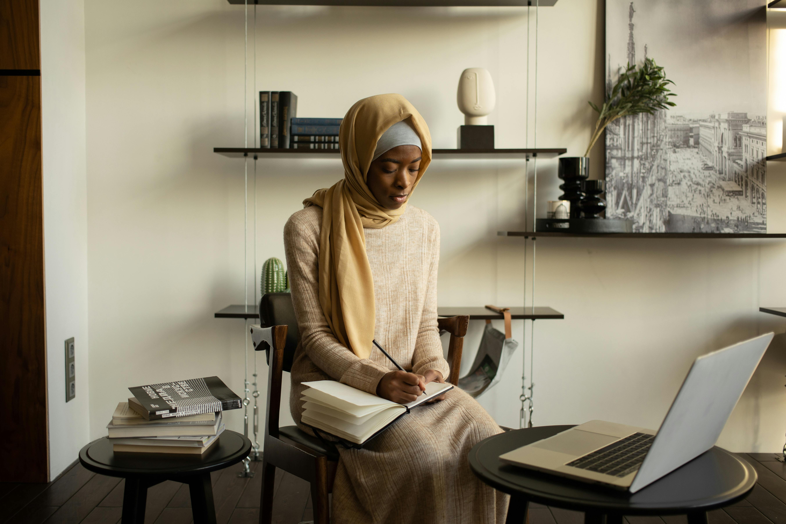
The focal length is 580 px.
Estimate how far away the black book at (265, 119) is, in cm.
242.0
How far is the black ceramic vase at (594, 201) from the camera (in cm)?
243.2
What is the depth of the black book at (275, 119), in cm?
241.8
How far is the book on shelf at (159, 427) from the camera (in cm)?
126.3
